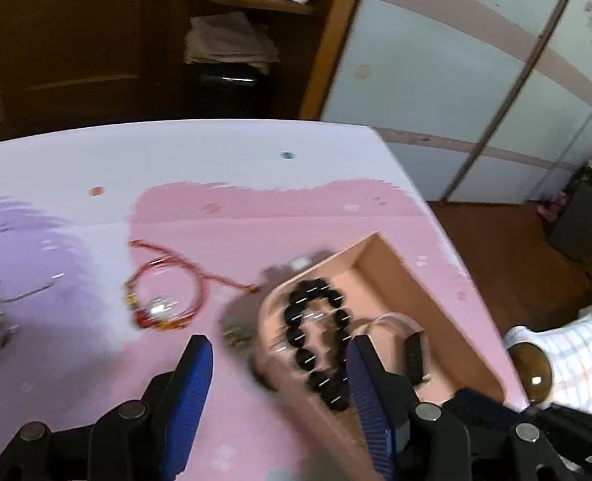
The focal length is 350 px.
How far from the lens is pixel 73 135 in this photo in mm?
340

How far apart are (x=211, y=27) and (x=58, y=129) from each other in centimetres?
91.3

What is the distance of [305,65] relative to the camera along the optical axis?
0.89 m

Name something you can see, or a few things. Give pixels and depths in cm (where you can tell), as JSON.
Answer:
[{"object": "mat", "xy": [50, 242], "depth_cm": 25.4}, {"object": "red bracelet", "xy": [163, 298]}]

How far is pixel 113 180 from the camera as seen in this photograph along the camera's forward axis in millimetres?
314

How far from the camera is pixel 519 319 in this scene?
4.155 ft

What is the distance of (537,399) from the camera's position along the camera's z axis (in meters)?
0.39

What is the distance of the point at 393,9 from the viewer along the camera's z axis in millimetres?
751

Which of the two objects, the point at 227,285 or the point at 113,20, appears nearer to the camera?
the point at 227,285

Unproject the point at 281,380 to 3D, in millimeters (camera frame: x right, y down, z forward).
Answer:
(-9, 91, 214)

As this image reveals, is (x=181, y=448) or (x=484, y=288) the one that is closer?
(x=181, y=448)

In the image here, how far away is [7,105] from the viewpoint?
1124mm

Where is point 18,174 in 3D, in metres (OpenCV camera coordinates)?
(-0.301, -0.078, 0.287)

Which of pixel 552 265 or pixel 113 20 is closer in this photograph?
pixel 113 20

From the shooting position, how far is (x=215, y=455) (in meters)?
0.19

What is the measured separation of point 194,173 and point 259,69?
917 millimetres

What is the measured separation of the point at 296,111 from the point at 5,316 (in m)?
0.92

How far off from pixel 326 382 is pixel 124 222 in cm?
22.1
